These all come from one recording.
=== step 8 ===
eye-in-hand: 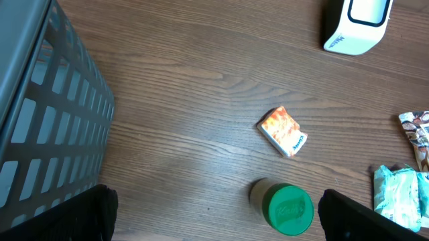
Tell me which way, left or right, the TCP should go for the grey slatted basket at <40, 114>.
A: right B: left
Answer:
B
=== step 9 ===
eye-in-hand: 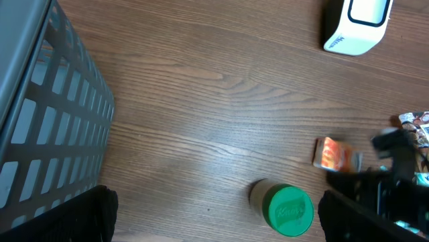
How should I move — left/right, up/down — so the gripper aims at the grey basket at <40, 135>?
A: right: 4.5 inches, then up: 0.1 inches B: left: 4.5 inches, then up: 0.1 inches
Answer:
B
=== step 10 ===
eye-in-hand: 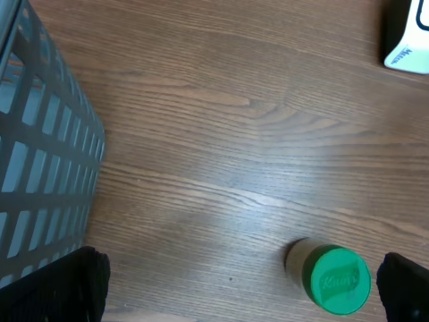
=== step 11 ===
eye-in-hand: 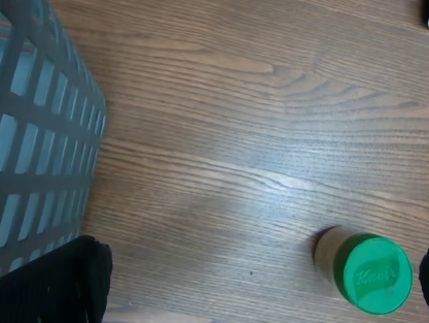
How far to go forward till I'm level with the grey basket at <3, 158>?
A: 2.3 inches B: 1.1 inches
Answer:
A
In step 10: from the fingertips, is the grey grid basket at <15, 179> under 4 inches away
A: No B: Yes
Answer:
A
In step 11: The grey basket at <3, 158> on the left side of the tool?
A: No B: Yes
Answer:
B
